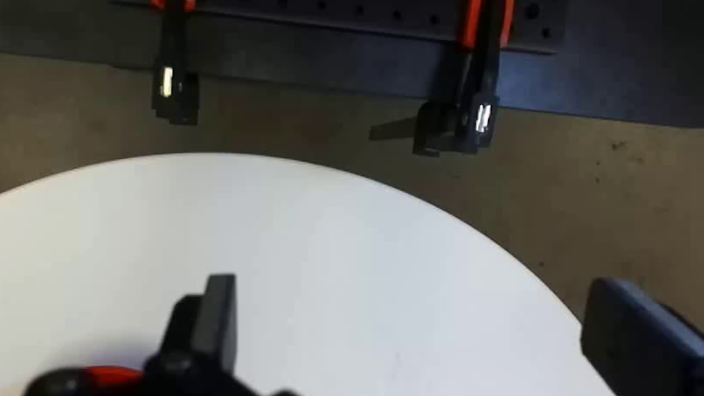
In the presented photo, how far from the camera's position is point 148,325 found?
1.829 ft

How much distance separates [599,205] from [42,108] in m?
1.148

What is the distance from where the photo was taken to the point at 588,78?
59.5cm

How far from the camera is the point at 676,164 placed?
1.407m

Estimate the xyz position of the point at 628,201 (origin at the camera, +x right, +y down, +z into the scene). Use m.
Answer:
(0.572, 0.010, 1.397)

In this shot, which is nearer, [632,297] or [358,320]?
[632,297]

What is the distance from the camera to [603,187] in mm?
1386

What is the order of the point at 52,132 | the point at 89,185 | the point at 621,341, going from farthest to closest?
the point at 52,132 → the point at 89,185 → the point at 621,341

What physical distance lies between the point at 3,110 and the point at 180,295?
865mm

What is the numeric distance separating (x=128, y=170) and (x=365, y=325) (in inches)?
9.99

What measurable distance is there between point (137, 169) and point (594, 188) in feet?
3.554

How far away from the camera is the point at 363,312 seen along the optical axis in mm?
582

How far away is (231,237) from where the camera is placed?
1.839 feet

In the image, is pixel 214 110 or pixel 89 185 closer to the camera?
pixel 89 185

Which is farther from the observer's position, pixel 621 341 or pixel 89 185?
pixel 89 185

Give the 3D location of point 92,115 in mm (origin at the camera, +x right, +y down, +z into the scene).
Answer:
(-511, -164, 1221)

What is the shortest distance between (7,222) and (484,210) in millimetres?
1000

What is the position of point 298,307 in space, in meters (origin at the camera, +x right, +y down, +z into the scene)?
(-0.049, 0.100, 0.575)

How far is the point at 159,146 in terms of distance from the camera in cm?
124.7

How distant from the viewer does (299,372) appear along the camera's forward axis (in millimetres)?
581

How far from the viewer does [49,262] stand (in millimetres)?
541

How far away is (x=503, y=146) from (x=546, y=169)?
0.340ft

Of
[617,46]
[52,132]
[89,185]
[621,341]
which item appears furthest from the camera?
[52,132]
